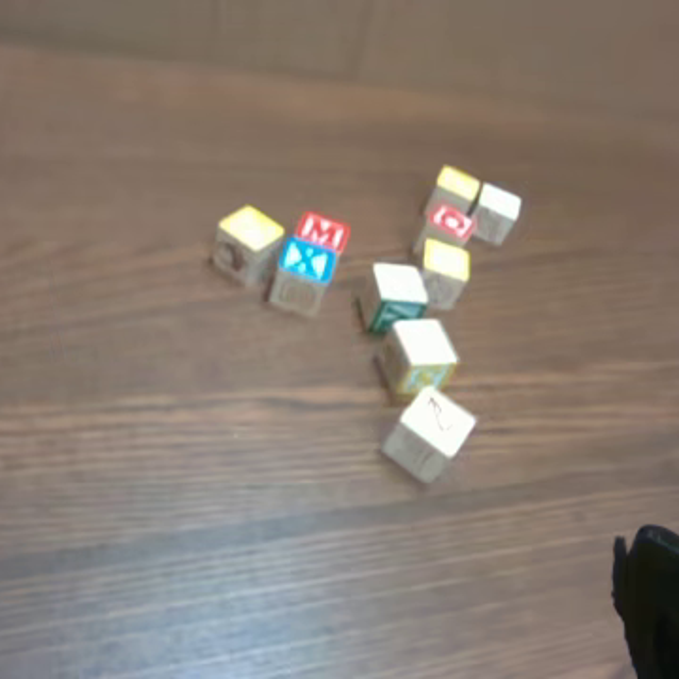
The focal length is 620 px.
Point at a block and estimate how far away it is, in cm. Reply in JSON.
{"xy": [434, 425], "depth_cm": 29.9}
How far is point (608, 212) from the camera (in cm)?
55.1
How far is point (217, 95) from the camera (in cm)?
51.8
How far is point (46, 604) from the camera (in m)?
0.233
